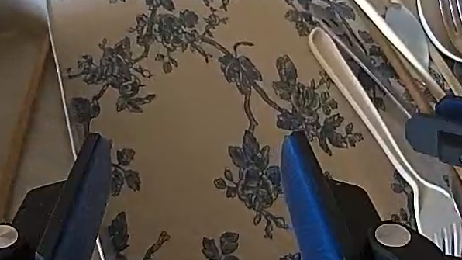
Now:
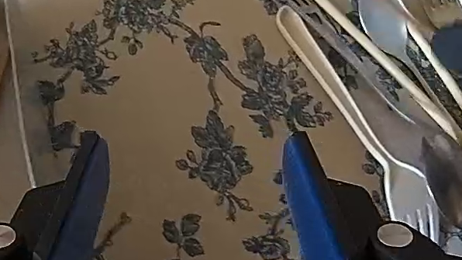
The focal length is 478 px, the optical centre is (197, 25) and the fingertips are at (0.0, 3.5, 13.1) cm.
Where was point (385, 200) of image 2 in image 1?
[413, 219]
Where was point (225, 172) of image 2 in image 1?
[262, 191]
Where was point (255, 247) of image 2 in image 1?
out of view
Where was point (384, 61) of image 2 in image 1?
[411, 84]
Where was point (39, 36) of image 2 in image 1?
[71, 52]
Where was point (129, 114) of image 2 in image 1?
[165, 133]
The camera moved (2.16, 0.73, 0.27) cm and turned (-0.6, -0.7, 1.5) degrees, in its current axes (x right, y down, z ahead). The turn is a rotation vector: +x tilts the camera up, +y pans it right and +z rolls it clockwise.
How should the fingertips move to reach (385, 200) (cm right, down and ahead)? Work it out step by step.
Same point in image 1: (413, 219)
Lens distortion: too large to triangulate
Depth by eye: about 19.3 cm
Right of the camera: about 8.4 cm
Down from the camera: about 7.9 cm
From the fingertips = (right, down, depth) - fingertips = (8.4, 7.9, 19.3) - (0.0, 3.5, 13.1) = (8.4, 4.4, 6.2) cm
Is that point where the fingertips would close? no
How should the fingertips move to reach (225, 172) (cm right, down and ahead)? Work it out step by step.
Same point in image 1: (262, 191)
Lens distortion: small
Without the rotation = (262, 191) rotated by (0.6, 0.7, -1.5) degrees = (272, 184)
Shift in x = 272 - 225 = 47 px
Pixels from centre = 272 - 197 = 75 px
Depth = (focal length * move right - pixels from centre * move ahead) / shift = (478 * 2.16 - 75 * 0.27) / 47 = (1032.48 - 20.25) / 47 = 1012.23 / 47 = 21.5 cm
Right of the camera: about 1.3 cm
Down from the camera: about 6.8 cm
From the fingertips = (right, down, depth) - fingertips = (1.3, 6.8, 21.5) - (0.0, 3.5, 13.1) = (1.3, 3.3, 8.4) cm
Is that point where the fingertips would close? no
